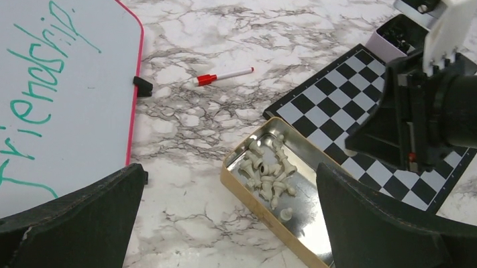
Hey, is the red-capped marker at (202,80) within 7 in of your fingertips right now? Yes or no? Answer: No.
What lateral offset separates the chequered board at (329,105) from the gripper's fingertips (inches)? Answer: right 6.0
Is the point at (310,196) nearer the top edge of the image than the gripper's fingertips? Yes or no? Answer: No.
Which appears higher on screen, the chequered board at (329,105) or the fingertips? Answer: The chequered board at (329,105).
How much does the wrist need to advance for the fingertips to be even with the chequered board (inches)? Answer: 10.5
